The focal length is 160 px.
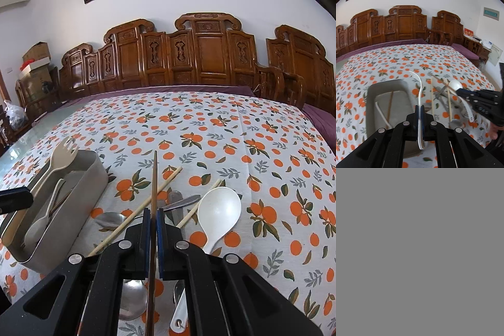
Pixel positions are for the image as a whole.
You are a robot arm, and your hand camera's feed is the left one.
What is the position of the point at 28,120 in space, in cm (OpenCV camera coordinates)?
(-156.6, -57.1, 123.9)

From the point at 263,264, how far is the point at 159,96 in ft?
2.051

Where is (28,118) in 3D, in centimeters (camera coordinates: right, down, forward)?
(-155.4, -59.5, 121.4)

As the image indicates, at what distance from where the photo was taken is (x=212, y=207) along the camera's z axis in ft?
0.614

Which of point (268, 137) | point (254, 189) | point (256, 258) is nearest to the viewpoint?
point (256, 258)

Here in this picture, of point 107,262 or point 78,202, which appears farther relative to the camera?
point 78,202

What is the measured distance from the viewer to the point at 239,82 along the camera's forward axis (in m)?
0.989

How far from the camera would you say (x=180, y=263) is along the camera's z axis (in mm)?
69

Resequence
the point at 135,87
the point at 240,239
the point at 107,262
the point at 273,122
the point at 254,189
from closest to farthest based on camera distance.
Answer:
the point at 107,262 → the point at 240,239 → the point at 254,189 → the point at 273,122 → the point at 135,87

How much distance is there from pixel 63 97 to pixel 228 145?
6.939 ft

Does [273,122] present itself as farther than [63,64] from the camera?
No

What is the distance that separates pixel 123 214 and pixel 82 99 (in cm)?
163.3

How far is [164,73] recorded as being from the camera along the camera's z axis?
1144 mm

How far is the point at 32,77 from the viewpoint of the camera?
114.3 cm

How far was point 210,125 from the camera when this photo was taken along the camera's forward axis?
1.203 feet

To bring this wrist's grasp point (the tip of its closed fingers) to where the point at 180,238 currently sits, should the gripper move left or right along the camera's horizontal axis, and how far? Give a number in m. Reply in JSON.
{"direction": "right", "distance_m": 0.019}

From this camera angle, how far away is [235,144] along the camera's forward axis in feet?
0.995

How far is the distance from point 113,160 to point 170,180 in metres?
0.132

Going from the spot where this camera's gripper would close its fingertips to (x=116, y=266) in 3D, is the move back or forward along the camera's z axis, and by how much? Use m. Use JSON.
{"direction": "back", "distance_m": 0.068}

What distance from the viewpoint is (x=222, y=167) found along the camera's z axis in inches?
10.14

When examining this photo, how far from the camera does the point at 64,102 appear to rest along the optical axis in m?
1.468

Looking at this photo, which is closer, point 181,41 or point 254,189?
point 254,189

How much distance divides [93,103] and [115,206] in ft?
2.209

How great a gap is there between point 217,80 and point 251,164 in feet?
3.453

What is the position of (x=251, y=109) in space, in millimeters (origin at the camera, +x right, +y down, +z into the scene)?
(266, -186, 433)

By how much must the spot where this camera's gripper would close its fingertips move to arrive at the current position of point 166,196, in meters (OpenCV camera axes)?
(0.009, -0.001, 0.099)

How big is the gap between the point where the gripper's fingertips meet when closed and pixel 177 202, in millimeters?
91
